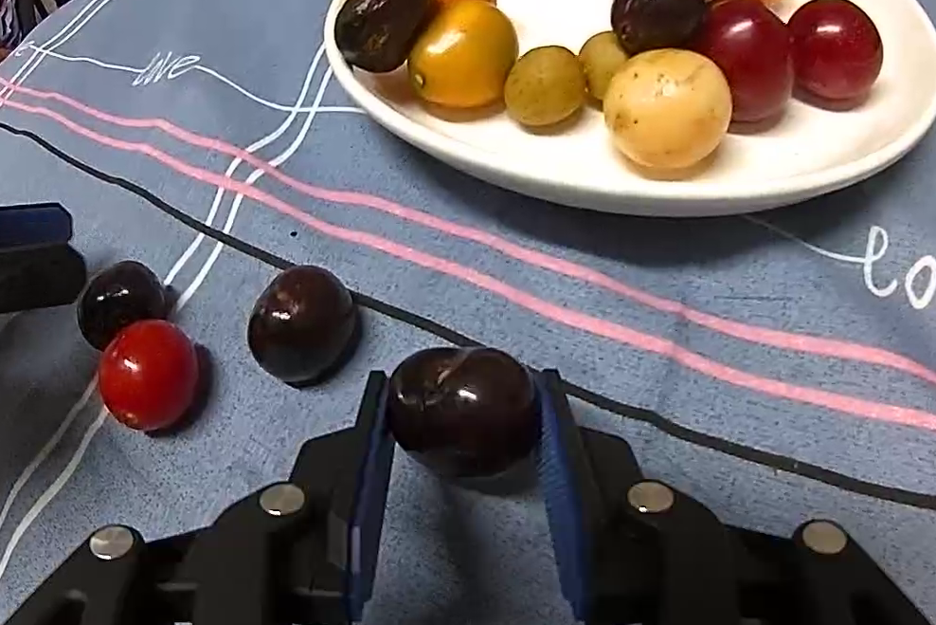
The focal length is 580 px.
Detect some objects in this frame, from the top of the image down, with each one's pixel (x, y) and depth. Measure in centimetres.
- green olive: [603, 55]; 18.2 cm
- green olive: [546, 86]; 18.1 cm
- yellow potato: [671, 108]; 15.2 cm
- red cherry tomato: [149, 372]; 14.1 cm

